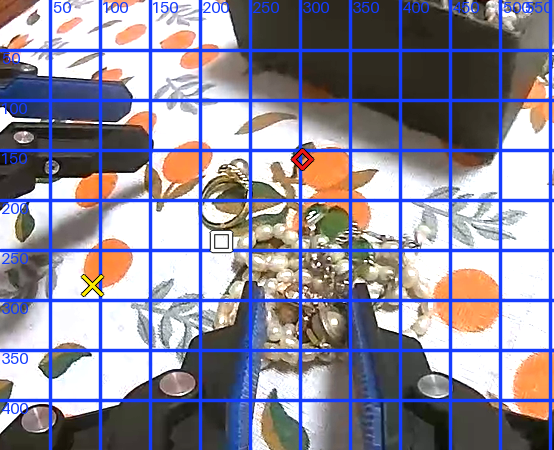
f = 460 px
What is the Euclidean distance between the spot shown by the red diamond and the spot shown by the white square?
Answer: 0.044 metres
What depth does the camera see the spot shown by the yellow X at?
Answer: 0.157 metres
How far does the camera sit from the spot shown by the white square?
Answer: 0.158 metres
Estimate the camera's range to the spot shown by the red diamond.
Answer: 0.171 metres
